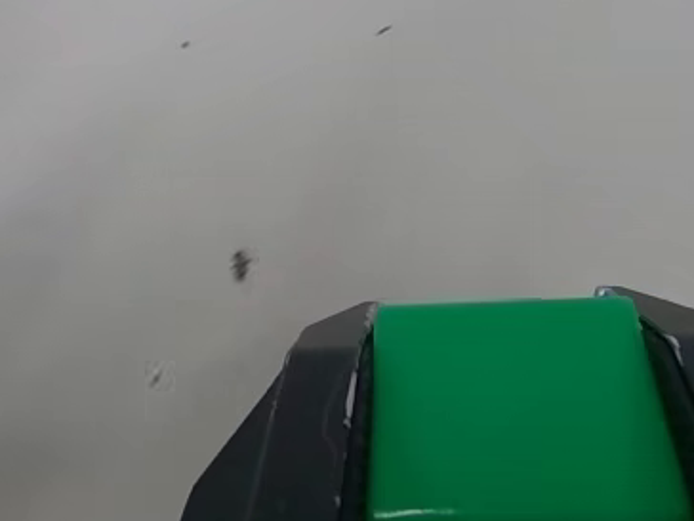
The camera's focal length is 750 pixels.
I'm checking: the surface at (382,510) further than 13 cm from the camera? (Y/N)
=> N.
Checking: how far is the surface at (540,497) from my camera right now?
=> 6.3 cm.
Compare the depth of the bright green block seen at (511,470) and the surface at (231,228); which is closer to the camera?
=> The bright green block seen at (511,470).
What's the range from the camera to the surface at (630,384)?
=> 7.1 cm.
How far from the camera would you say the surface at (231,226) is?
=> 15.0 cm.
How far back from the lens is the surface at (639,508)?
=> 6.1 cm.
